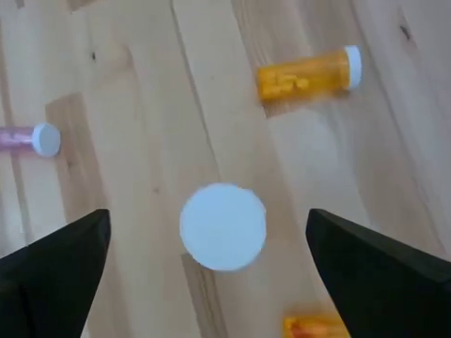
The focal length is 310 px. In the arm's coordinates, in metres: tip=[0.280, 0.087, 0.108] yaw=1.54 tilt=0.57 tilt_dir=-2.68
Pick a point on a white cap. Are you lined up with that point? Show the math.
White cap: at (222, 217)
Spot straight below the gripper: (229, 220)
Gap right in the picture ≈ -0.003 m
Gap up in the picture ≈ 0.002 m
Picture right, in the arm's axes = (cos(yaw), sin(yaw)) = (cos(1.54), sin(1.54)) = (0.031, 1.000)
Picture up, in the arm's axes = (-sin(yaw), cos(yaw)) = (-1.000, 0.031)
Move = gap right × picture right + gap up × picture up = -0.003 × (0.031, 1.000) + 0.002 × (-1.000, 0.031) = (-0.002, -0.003) m
Goal = tip + move = (0.280, 0.087) + (-0.002, -0.003) = (0.278, 0.084) m
Length of the move = √((-0.002)² + (-0.003)²) = 0.004 m
Lined up (within 0.02 m)? 0.004 < 0.02, so yes
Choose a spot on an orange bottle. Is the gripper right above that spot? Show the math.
Orange bottle: at (324, 74)
Spot straight below the gripper: (229, 220)
Gap right in the picture ≈ 0.056 m
Gap up in the picture ≈ 0.091 m
Picture right, in the arm's axes = (cos(yaw), sin(yaw)) = (cos(1.54), sin(1.54)) = (0.031, 1.000)
Picture up, in the arm's axes = (-sin(yaw), cos(yaw)) = (-1.000, 0.031)
Move = gap right × picture right + gap up × picture up = 0.056 × (0.031, 1.000) + 0.091 × (-1.000, 0.031) = (-0.089, 0.059) m
Goal = tip + move = (0.280, 0.087) + (-0.089, 0.059) = (0.191, 0.146) m
Length of the move = √((-0.089)² + 0.059²) = 0.107 m
Lined up (within 0.02 m)? 0.107 ≥ 0.02, so no
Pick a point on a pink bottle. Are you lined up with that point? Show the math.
Pink bottle: at (37, 139)
Spot straight below the gripper: (229, 220)
Gap right in the picture ≈ -0.152 m
Gap up in the picture ≈ 0.059 m
Picture right, in the arm's axes = (cos(yaw), sin(yaw)) = (cos(1.54), sin(1.54)) = (0.031, 1.000)
Picture up, in the arm's axes = (-sin(yaw), cos(yaw)) = (-1.000, 0.031)
Move = gap right × picture right + gap up × picture up = -0.152 × (0.031, 1.000) + 0.059 × (-1.000, 0.031) = (-0.064, -0.150) m
Goal = tip + move = (0.280, 0.087) + (-0.064, -0.150) = (0.216, -0.063) m
Length of the move = √((-0.064)² + (-0.150)²) = 0.163 m
Lined up (within 0.02 m)? 0.163 ≥ 0.02, so no
